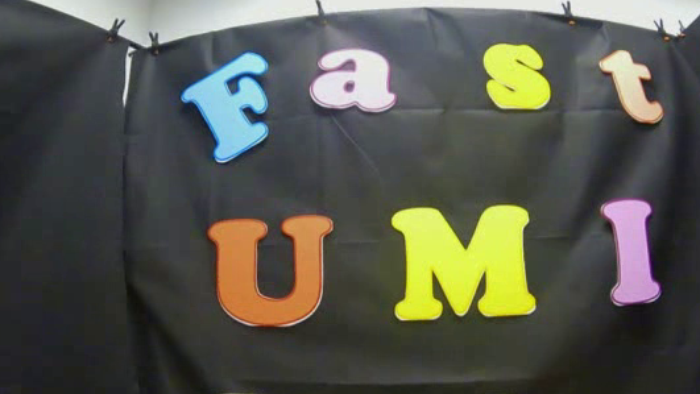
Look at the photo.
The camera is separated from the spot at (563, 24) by one hundred nine centimetres.
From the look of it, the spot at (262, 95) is one hundred twelve centimetres from the camera.
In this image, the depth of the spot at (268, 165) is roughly one hundred six centimetres.
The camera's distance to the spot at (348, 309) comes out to ninety-four centimetres.
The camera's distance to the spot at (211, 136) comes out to one hundred ten centimetres.
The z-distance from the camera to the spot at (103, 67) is one hundred two centimetres.
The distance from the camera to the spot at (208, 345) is ninety-three centimetres.
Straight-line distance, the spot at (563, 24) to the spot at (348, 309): one hundred sixteen centimetres.
